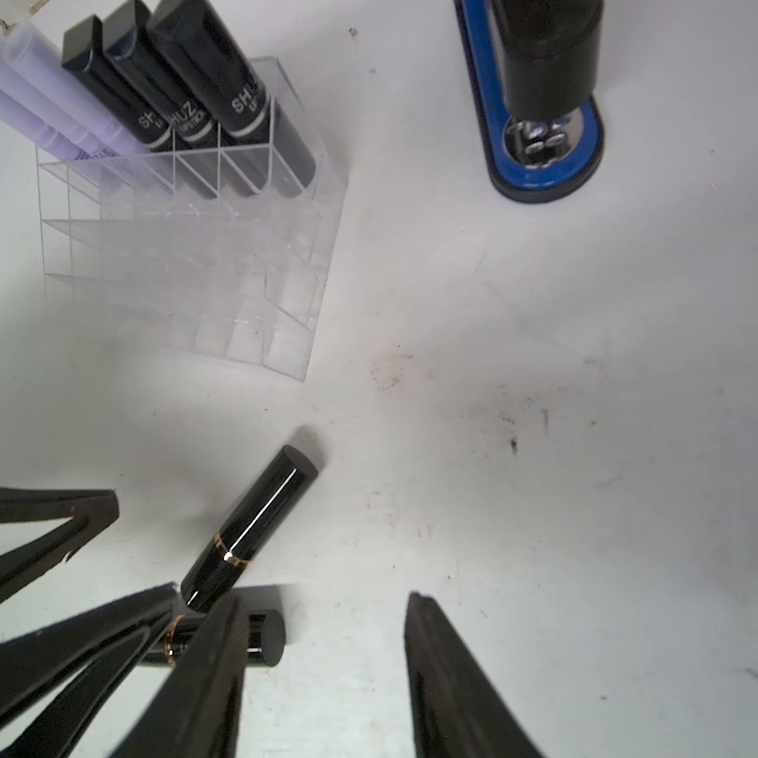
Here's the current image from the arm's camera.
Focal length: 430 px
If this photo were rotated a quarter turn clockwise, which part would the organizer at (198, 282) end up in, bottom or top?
top
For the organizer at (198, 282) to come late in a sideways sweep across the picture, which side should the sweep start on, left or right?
right
